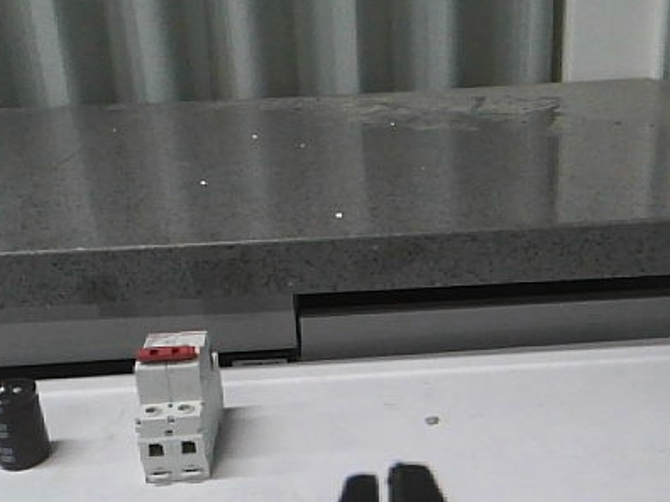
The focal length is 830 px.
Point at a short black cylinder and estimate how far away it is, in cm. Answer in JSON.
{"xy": [14, 420], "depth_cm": 47.2}
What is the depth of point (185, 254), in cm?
54.3
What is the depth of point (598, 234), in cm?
55.2
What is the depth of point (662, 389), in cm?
53.9
